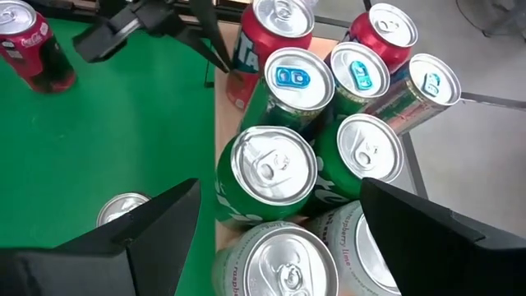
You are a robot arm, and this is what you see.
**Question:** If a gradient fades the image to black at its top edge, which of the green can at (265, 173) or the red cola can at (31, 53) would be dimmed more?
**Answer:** The red cola can.

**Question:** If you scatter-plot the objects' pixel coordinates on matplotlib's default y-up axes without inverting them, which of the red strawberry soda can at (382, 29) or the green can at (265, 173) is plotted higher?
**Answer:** The green can.

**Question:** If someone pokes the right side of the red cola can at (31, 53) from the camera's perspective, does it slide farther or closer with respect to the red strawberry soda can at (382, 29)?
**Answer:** Farther.

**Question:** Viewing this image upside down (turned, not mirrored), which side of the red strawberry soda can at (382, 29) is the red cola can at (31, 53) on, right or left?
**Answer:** Right.

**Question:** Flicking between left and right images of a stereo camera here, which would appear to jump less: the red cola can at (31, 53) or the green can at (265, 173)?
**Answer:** The red cola can.

